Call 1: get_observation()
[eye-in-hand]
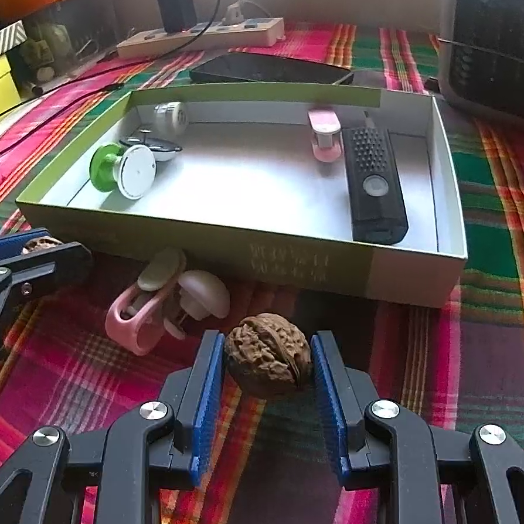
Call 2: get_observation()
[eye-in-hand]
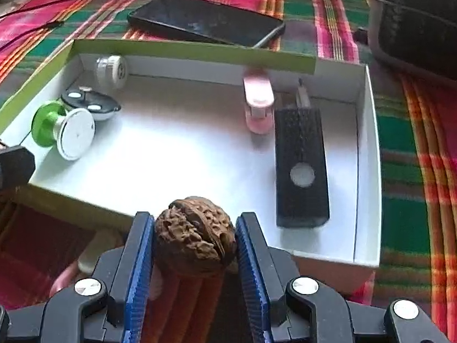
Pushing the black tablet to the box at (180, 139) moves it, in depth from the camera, closer
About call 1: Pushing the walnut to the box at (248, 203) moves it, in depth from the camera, farther
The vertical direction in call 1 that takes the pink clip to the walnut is down.
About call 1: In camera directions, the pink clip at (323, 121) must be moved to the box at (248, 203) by 0.047 metres to the left, 0.055 metres down and 0.008 metres back.
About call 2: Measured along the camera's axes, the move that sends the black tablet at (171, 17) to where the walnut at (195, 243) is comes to 0.023 metres to the right, 0.162 metres down and 0.235 metres back.
